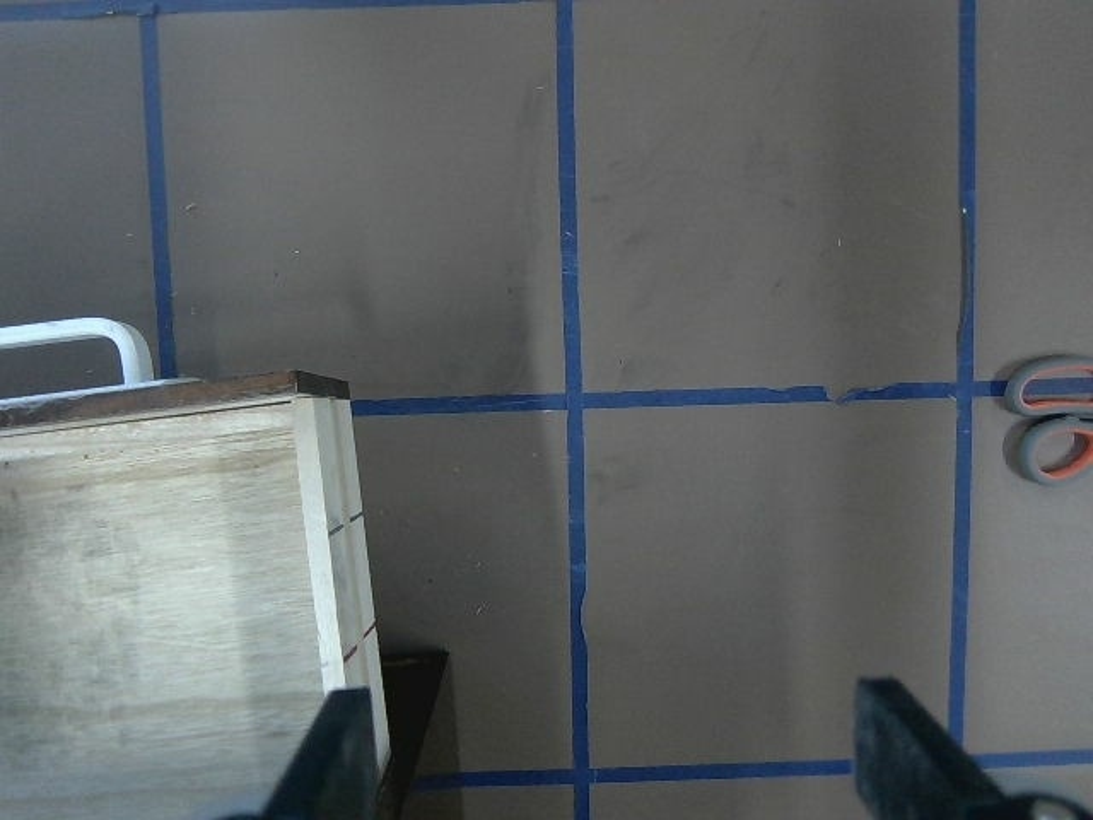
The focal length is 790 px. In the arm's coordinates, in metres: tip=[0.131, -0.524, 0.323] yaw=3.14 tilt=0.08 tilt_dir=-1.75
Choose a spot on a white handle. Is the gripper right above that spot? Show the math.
White handle: pixel (130, 345)
Spot straight below the gripper: (568, 492)
Offset right in the picture ≈ -0.186 m
Offset up in the picture ≈ 0.086 m
Picture right, in the arm's axes = (cos(yaw), sin(yaw)) = (cos(3.14), sin(3.14)) = (-1.000, 0.002)
Picture up, in the arm's axes = (-sin(yaw), cos(yaw)) = (-0.002, -1.000)
Move = offset right × picture right + offset up × picture up = -0.186 × (-1.000, 0.002) + 0.086 × (-0.002, -1.000) = (0.186, -0.086) m
New position = tip + move = (0.131, -0.524) + (0.186, -0.086) = (0.317, -0.610) m
Length of the move = √(0.186² + (-0.086)²) = 0.205 m
Lined up (within 0.02 m)? 0.205 ≥ 0.02, so no
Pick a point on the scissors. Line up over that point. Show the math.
Scissors: pixel (1068, 417)
Spot straight below the gripper: (568, 492)
Offset right in the picture ≈ 0.306 m
Offset up in the picture ≈ 0.038 m
Picture right, in the arm's axes = (cos(yaw), sin(yaw)) = (cos(3.14), sin(3.14)) = (-1.000, 0.002)
Picture up, in the arm's axes = (-sin(yaw), cos(yaw)) = (-0.002, -1.000)
Move = offset right × picture right + offset up × picture up = 0.306 × (-1.000, 0.002) + 0.038 × (-0.002, -1.000) = (-0.306, -0.037) m
New position = tip + move = (0.131, -0.524) + (-0.306, -0.037) = (-0.175, -0.561) m
Length of the move = √((-0.306)² + (-0.037)²) = 0.308 m
Already lined up (within 0.02 m)? 0.308 ≥ 0.02, so no
